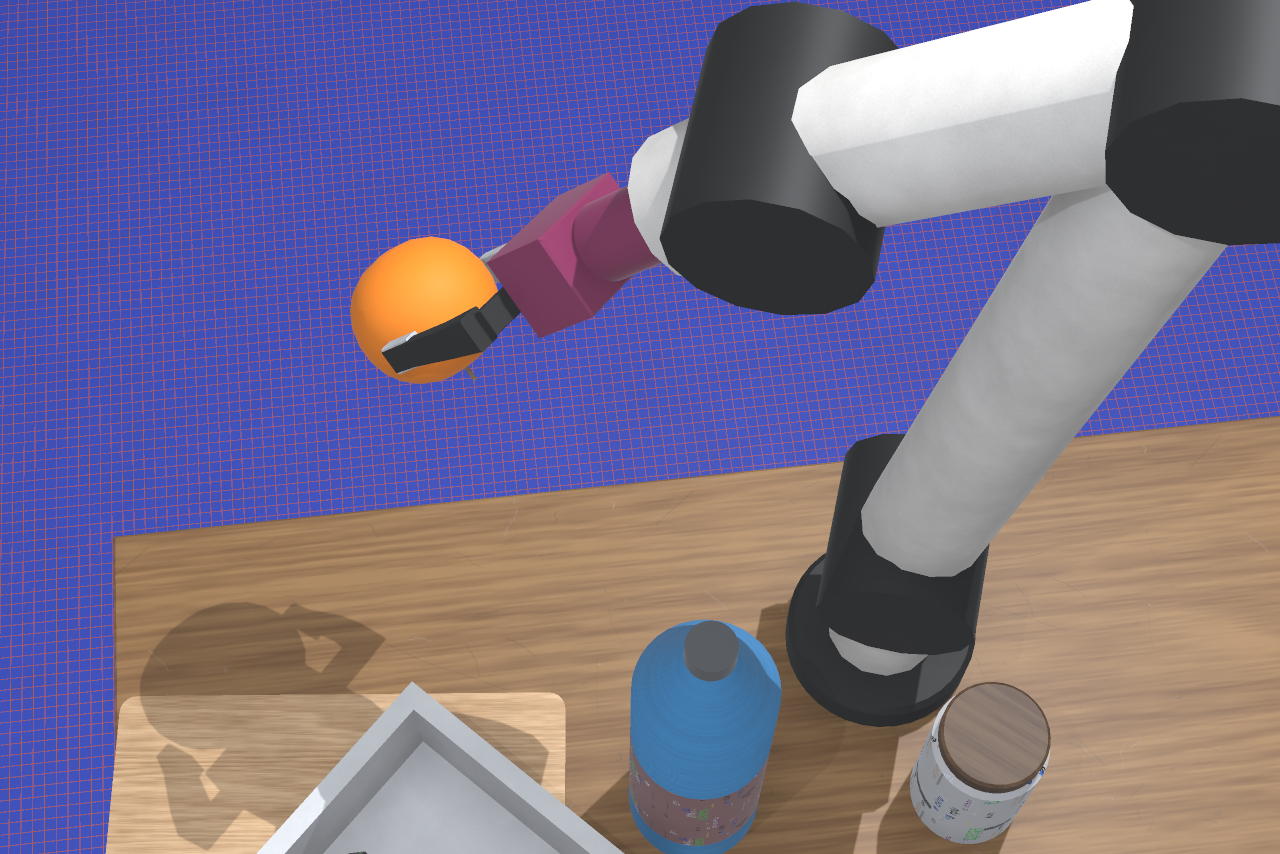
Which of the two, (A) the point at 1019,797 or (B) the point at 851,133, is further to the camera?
(A) the point at 1019,797

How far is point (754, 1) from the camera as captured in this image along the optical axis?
251.9cm

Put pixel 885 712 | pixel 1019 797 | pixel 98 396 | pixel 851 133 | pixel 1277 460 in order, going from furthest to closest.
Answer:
pixel 98 396 → pixel 1277 460 → pixel 885 712 → pixel 1019 797 → pixel 851 133

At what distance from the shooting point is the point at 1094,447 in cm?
154.5

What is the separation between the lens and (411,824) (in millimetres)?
1416

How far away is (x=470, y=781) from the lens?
56.27 inches

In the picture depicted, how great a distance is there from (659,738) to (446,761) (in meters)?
0.279

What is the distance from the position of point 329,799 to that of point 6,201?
1.268 metres

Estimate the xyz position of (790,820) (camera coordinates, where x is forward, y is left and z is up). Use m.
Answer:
(1.424, -0.103, -0.268)

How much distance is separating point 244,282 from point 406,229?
0.192 metres

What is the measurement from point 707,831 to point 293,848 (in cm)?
26.6

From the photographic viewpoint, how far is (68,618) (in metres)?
2.177

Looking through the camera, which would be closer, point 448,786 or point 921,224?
point 448,786

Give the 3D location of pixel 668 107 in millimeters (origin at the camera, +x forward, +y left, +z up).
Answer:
(2453, -33, 375)

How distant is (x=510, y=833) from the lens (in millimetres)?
1414

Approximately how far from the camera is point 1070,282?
937 mm

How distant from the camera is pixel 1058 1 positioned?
2.523m
